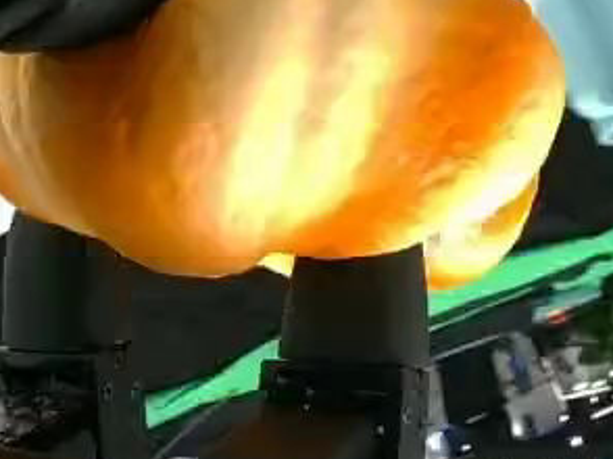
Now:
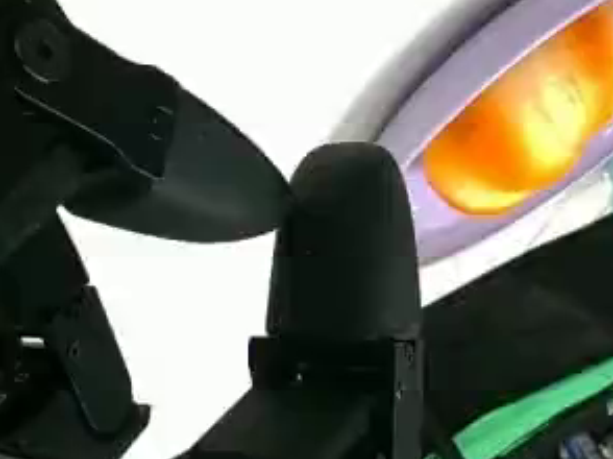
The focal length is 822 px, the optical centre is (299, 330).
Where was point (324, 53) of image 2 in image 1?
out of view
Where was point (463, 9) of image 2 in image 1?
out of view
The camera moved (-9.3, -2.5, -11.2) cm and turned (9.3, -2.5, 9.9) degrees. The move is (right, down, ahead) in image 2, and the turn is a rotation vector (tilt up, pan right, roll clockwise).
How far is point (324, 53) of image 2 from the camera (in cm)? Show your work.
Same point in image 1: out of view, so can't triangulate
Depth ~ 24.6 cm
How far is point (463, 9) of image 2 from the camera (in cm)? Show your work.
Same point in image 1: out of view, so can't triangulate
Depth ~ 26.8 cm
